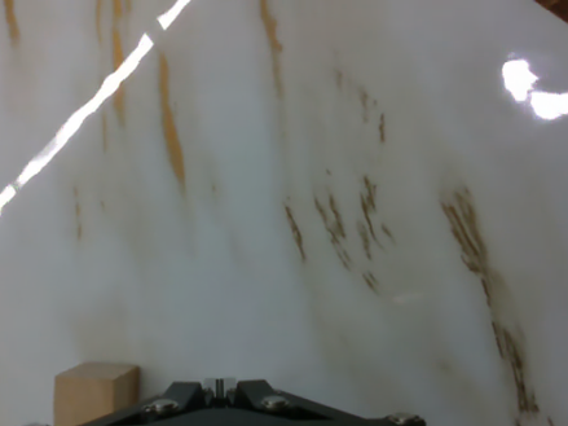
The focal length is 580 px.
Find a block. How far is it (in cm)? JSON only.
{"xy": [97, 387], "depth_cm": 26.6}
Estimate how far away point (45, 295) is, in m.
0.309
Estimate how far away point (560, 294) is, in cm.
25.6
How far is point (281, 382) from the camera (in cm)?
28.0
